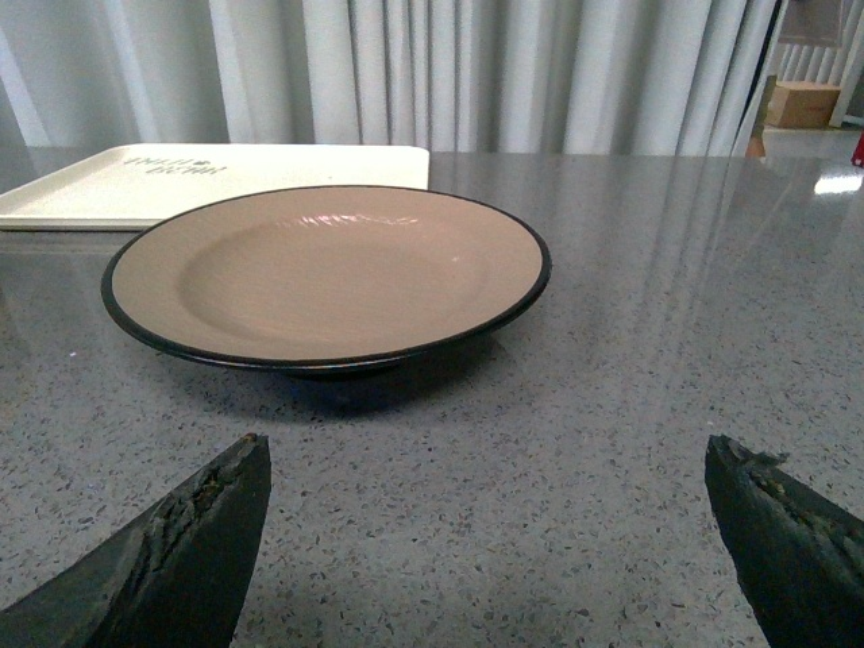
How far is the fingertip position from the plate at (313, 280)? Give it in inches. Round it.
roughly 9 inches
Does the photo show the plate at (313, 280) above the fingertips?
yes
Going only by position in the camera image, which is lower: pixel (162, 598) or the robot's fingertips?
pixel (162, 598)
